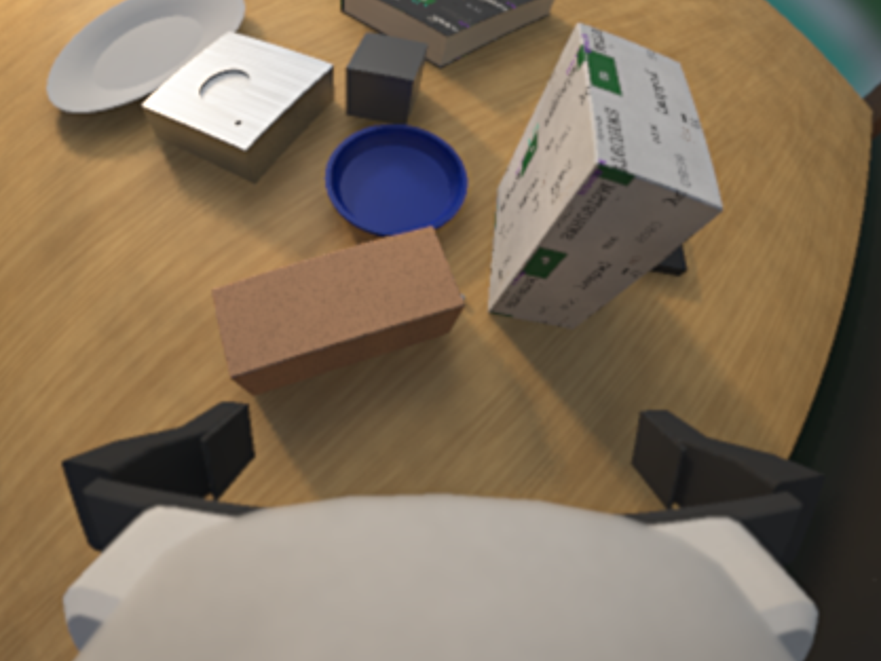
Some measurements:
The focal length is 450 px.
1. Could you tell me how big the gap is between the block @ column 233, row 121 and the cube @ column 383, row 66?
~1.3 cm
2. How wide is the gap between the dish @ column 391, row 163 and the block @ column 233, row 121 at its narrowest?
~3.6 cm
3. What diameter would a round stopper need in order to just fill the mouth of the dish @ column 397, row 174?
~8.0 cm
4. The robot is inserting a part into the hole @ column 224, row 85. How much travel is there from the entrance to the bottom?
~0.4 cm
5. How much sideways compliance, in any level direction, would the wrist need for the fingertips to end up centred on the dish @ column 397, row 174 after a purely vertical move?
~16.1 cm
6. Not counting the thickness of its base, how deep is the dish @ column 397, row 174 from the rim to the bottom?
~1.2 cm
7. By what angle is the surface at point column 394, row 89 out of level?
~90 deg
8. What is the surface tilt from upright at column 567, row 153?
~0 deg
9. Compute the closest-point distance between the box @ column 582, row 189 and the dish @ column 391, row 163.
~2.2 cm
